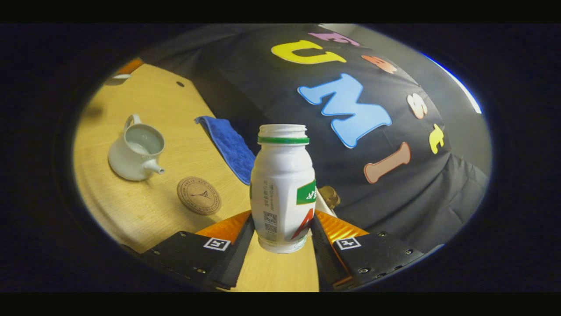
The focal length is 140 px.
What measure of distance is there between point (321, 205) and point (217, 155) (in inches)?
12.50

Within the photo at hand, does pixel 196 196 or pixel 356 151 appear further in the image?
pixel 356 151

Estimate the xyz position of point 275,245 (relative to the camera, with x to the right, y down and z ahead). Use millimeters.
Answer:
(-5, 94, 115)

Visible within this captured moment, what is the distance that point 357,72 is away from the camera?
380 mm

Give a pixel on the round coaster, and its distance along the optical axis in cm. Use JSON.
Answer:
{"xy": [199, 195], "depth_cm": 17.7}

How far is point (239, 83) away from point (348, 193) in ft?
2.273

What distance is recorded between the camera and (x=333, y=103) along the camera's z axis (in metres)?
0.446

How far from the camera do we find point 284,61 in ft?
1.332

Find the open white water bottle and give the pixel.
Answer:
(282, 188)

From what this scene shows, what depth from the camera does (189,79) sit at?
1.277 ft

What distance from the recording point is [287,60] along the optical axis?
403 millimetres

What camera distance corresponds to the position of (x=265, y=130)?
0.097m

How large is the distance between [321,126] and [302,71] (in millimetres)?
255

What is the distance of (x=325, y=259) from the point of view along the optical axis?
6.8 centimetres

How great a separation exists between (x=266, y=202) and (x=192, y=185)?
0.145m

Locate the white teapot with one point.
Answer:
(136, 153)

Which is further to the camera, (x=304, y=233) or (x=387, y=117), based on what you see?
(x=387, y=117)

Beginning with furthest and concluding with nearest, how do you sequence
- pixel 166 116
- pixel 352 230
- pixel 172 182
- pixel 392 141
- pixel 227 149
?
pixel 392 141 > pixel 227 149 > pixel 166 116 > pixel 172 182 > pixel 352 230

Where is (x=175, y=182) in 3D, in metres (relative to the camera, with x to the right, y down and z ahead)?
(-0.146, 0.033, 0.151)

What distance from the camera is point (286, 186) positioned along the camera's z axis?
0.307 ft
